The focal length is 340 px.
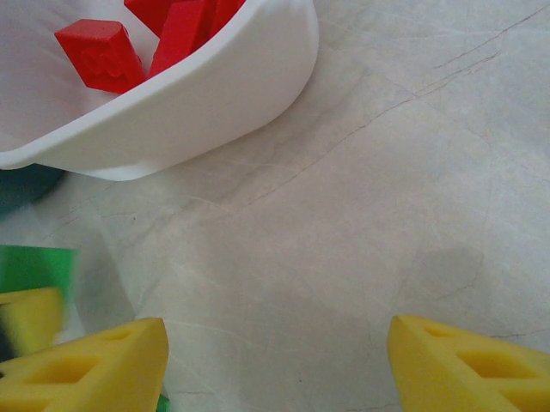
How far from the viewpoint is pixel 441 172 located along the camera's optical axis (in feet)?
0.405

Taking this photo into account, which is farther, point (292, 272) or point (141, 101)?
point (292, 272)

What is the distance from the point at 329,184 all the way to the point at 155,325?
8.7cm

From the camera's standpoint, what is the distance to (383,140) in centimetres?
13.5

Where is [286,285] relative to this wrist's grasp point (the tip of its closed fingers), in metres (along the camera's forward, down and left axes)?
(0.047, -0.003, -0.005)

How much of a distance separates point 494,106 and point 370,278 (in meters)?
0.076

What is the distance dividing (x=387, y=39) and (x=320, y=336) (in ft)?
0.412

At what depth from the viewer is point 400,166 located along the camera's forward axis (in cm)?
13.0

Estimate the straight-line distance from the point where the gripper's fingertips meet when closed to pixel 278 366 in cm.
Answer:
5.0

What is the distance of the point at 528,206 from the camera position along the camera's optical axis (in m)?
0.110

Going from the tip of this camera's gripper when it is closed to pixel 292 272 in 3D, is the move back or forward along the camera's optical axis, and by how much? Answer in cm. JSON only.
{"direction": "forward", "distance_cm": 4.7}

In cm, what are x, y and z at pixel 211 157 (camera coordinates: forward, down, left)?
(16.9, -2.5, 3.0)

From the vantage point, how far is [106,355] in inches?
2.71

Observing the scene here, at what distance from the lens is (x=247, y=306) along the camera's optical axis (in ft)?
0.475

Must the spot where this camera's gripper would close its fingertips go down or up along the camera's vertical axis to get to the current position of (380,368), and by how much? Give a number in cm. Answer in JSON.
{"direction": "down", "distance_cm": 2.2}

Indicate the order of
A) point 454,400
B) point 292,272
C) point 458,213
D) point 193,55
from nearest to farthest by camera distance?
point 454,400 → point 193,55 → point 458,213 → point 292,272

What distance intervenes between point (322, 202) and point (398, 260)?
0.037m

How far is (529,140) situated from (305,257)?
8.9 cm

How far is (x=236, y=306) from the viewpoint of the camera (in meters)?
0.147

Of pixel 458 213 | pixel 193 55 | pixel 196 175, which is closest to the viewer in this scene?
pixel 193 55

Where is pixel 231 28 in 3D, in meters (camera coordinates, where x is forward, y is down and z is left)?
(0.093, -0.049, 0.011)

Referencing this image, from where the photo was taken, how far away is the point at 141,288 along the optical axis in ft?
0.563

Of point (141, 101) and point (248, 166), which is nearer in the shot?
point (141, 101)

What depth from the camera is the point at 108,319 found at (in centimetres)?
17.7

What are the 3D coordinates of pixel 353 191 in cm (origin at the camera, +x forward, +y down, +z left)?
(13.6, -0.6, -3.3)

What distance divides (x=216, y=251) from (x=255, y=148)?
52mm

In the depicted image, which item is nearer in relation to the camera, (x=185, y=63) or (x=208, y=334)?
(x=185, y=63)
